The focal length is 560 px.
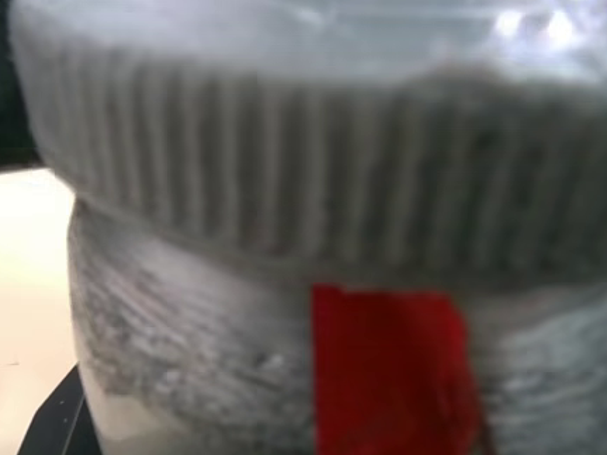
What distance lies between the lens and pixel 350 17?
55 millimetres

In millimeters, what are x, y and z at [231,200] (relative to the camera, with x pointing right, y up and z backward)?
(-6, 2, -48)

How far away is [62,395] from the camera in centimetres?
6.7

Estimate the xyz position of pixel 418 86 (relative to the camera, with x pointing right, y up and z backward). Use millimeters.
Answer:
(9, 11, -44)

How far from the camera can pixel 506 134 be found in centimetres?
4.5

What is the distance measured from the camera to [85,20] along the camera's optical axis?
0.162ft

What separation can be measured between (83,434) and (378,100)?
4.9cm

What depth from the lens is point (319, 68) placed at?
0.146ft

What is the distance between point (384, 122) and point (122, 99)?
22 millimetres

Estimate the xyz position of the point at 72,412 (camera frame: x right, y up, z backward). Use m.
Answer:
(-0.028, -0.023, -0.064)

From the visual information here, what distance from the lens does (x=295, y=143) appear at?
0.045m

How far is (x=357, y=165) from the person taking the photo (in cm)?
4.6

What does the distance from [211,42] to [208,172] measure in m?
0.011

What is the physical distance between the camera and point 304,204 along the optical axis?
47 millimetres

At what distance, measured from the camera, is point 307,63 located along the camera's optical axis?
4.5cm
